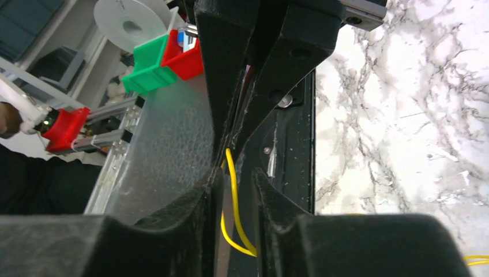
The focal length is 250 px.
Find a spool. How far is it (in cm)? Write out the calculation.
Pixel: (131, 20)
Edge pixels: (98, 26), (168, 26)
Span in pixels = 168 − 98 = 70 px
Actual span ≈ 19.6 cm
Depth = focal length × actual span ÷ span in pixels = 250 × 19.6 ÷ 70 = 70.0 cm
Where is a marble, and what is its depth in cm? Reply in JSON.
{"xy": [403, 76], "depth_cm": 38.0}
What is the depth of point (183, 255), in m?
0.064
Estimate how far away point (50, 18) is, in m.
1.707
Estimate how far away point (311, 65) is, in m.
0.101
